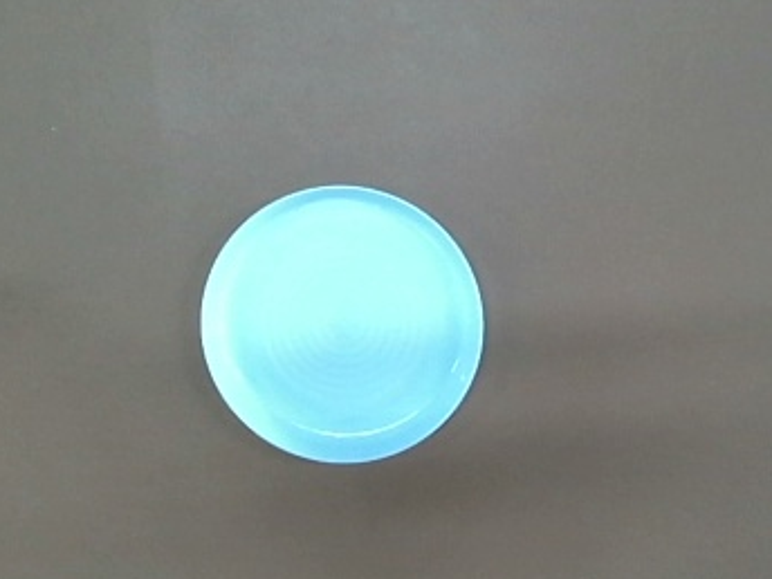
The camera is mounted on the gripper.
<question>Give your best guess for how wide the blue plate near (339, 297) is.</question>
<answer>18.4 centimeters</answer>
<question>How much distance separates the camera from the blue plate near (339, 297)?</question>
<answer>57.6 centimeters</answer>
